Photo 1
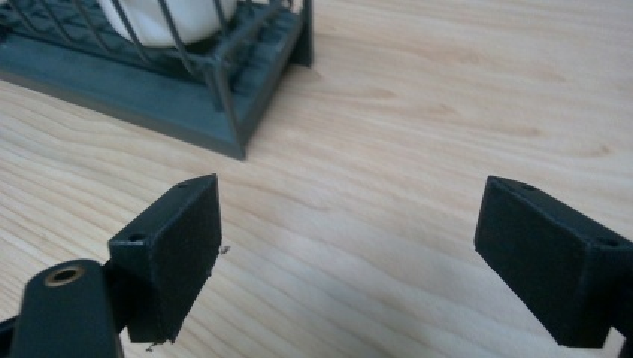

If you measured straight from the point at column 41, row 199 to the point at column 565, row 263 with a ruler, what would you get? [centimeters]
21.7 centimeters

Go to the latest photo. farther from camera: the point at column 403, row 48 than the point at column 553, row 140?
yes

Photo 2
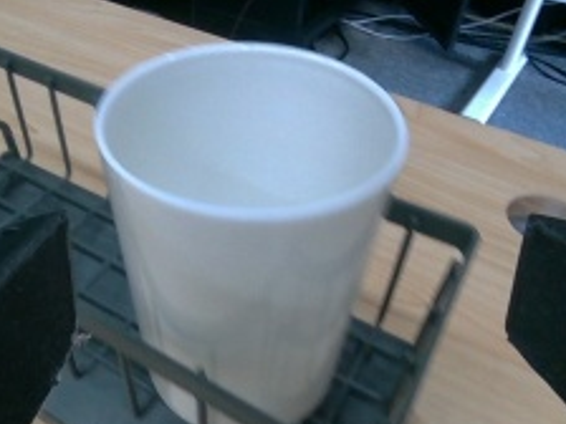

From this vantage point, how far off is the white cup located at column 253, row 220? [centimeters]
10.9 centimeters

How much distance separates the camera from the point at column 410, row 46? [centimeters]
186.8 centimeters

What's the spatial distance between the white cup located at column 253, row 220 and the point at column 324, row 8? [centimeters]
180.2 centimeters

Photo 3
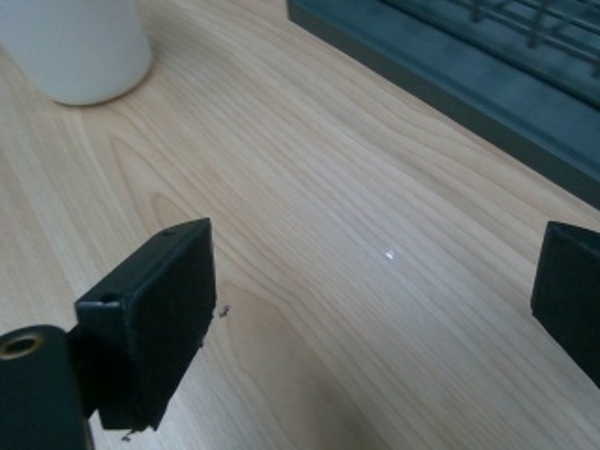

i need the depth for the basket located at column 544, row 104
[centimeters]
17.2 centimeters

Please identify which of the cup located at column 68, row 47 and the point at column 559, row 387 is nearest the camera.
the point at column 559, row 387

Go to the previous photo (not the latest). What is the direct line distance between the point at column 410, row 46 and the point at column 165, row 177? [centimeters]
184.4 centimeters

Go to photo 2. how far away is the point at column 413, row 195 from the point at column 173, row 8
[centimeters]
128.2 centimeters

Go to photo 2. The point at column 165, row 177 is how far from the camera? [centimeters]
16.4 centimeters

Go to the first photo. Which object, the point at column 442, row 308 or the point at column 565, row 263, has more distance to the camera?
the point at column 442, row 308

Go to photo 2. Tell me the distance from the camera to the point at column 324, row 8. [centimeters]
178.3 centimeters

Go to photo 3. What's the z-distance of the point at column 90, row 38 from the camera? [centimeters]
20.5 centimeters

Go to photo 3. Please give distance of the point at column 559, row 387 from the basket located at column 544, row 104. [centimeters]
11.9 centimeters

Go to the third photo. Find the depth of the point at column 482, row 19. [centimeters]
20.0 centimeters

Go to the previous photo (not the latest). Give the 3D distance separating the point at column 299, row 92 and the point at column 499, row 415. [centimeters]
17.3 centimeters

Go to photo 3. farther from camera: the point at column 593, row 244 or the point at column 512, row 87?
the point at column 512, row 87

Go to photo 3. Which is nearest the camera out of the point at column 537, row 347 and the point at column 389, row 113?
the point at column 537, row 347

